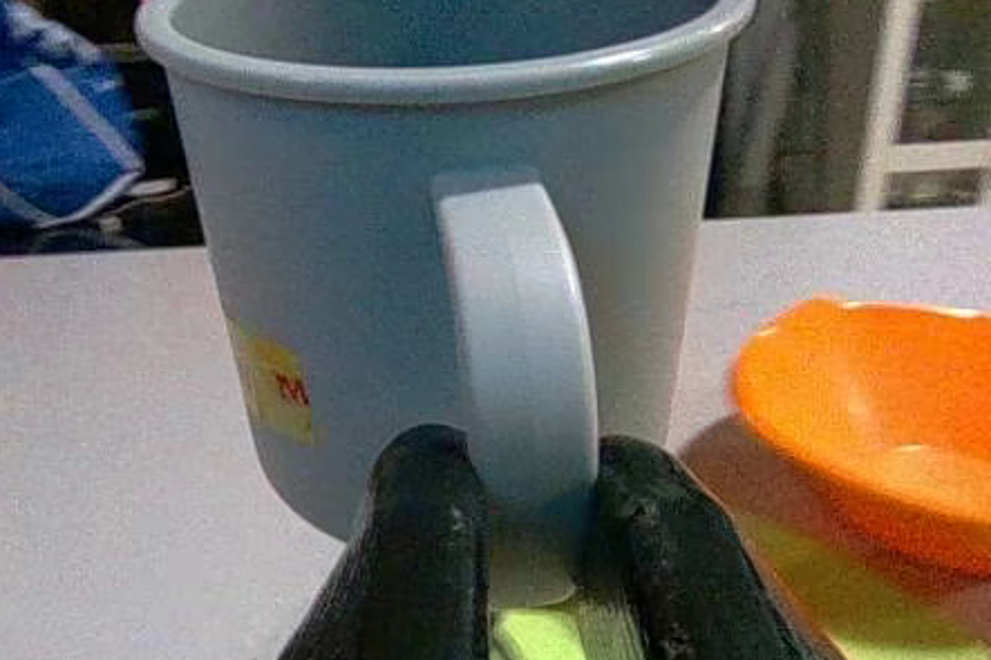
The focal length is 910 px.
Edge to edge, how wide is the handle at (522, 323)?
1.3 centimetres.
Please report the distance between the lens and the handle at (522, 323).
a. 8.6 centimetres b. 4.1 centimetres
a
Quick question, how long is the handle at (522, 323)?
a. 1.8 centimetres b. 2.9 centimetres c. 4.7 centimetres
c
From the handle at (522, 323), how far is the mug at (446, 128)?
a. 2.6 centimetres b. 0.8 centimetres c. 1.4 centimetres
a
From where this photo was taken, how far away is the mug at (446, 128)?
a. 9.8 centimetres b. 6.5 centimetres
a
